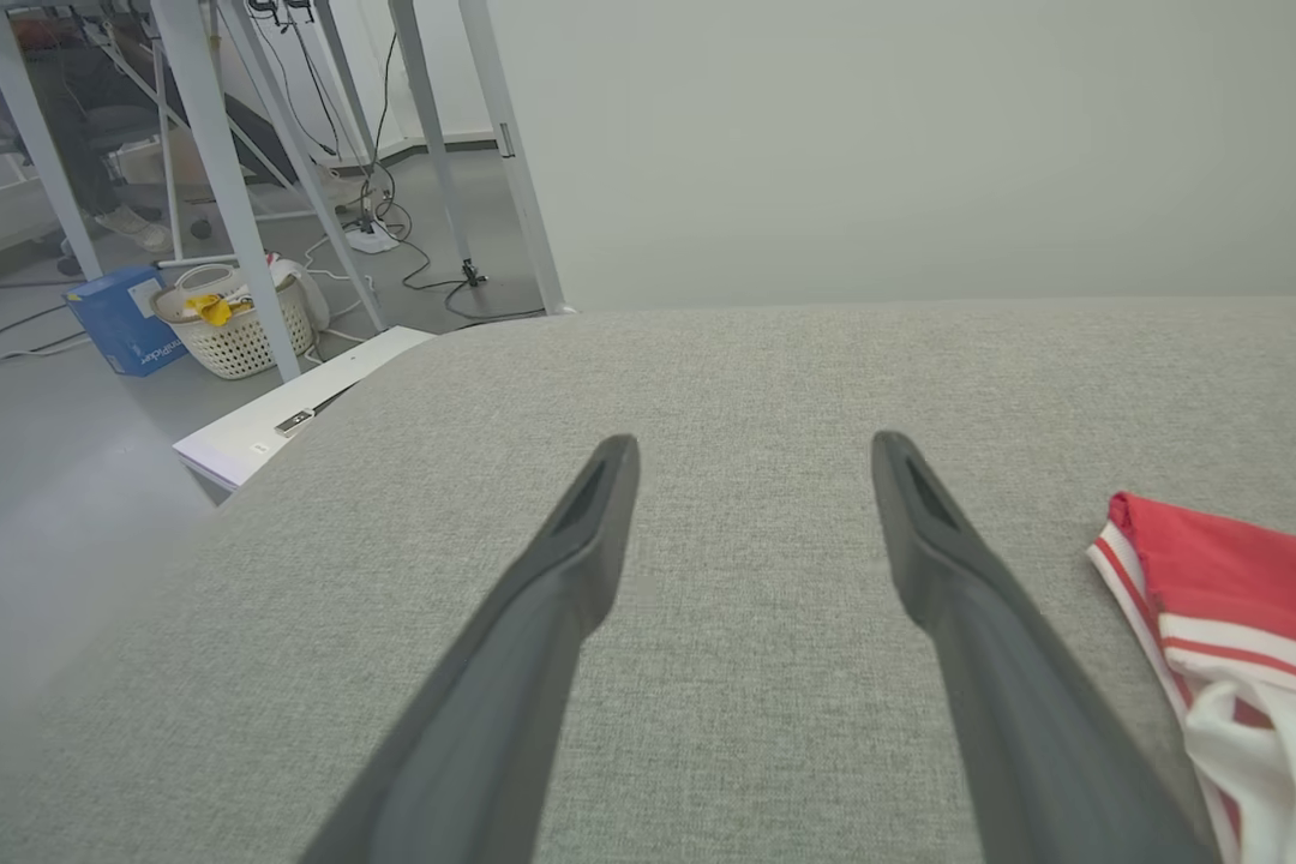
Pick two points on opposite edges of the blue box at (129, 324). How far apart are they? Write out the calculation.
True size: about 19.3 cm
Opposite edges: (106, 274), (151, 371)
Size in pixels = sqrt((151 - 106)^2 + (371 - 274)^2) = 107 px
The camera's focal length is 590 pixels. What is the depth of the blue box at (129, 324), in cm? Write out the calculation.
Depth = focal length * true size / size in pixels = 590 * 19.3 / 107 = 106.4 cm
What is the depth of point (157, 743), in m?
0.18
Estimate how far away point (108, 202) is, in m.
1.66
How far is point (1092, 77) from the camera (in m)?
0.48
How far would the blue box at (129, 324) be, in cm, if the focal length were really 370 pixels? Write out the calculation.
Depth = focal length * true size / size in pixels = 370 * 19.3 / 107 = 66.7 cm
